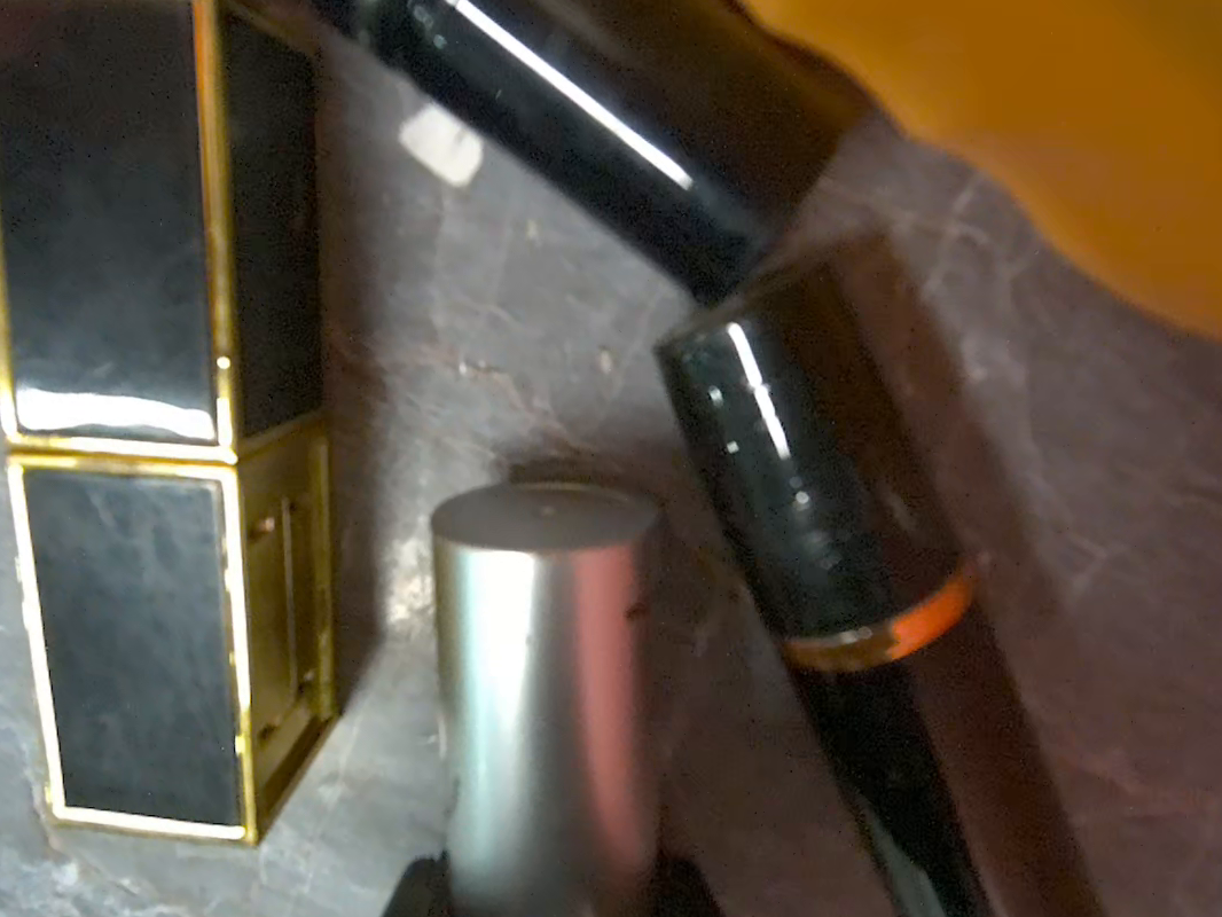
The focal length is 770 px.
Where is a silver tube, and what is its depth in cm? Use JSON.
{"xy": [534, 548], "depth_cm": 7.0}
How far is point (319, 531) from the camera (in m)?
0.088
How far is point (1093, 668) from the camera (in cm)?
8.7
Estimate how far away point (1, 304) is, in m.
0.068
